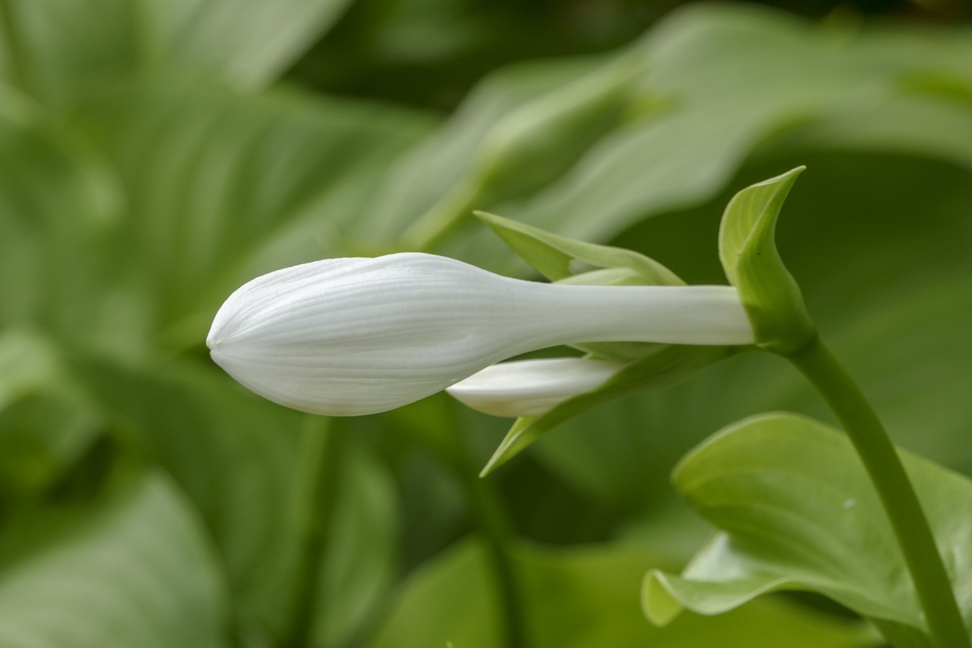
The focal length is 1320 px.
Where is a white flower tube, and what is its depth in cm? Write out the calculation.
Location: (432, 327)
Endpoints: (206, 342), (739, 307)
Span in the image = √((739 − 206)² + (342 − 307)²) = 534 px
True span ≈ 9.3 cm
Distance = focal length × true span ÷ span in the image = 1320 × 9.3 ÷ 534 = 23.0 cm
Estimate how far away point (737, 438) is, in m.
0.298
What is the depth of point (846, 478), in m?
0.305
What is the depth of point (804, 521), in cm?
30.7
